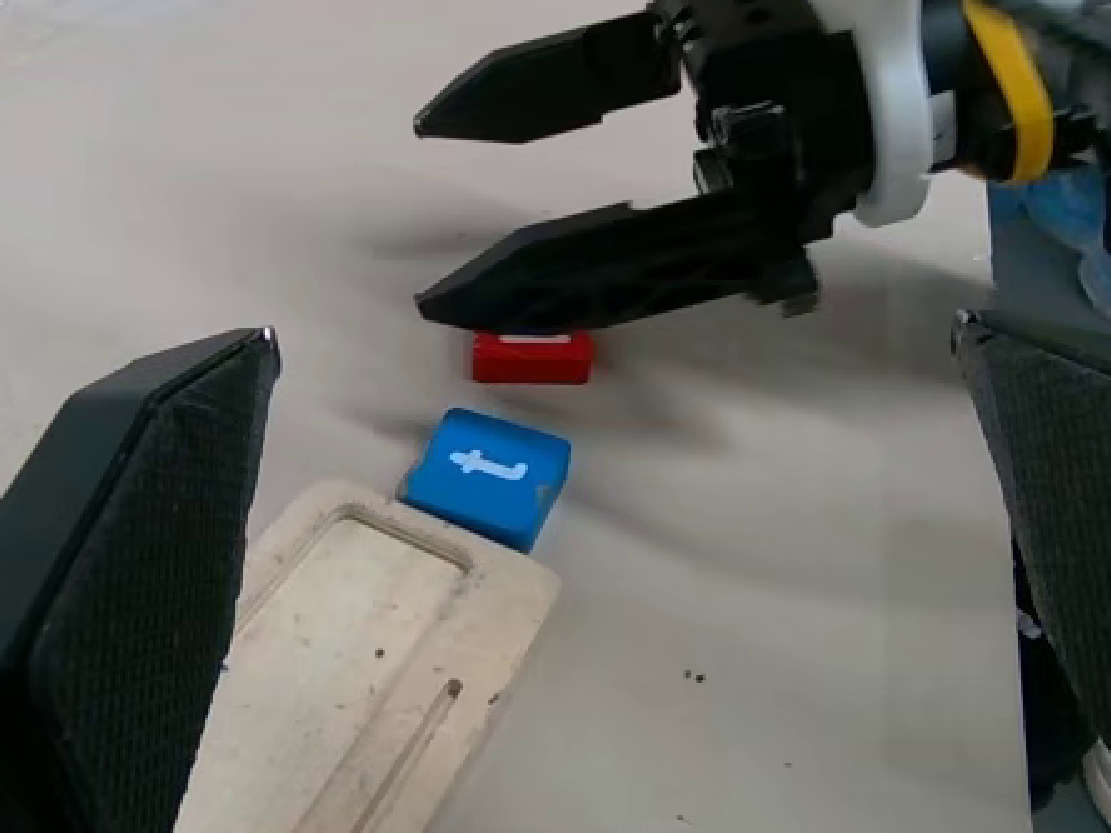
With sorted(objs, key=lambda o: -o.x), would the long pale wooden tray at column 386, row 631 appear after or before a detection at the image's centre column? Answer: after
Which half of a non-mirrored copy of this photo contains the long pale wooden tray at column 386, row 631, right or left? Answer: left
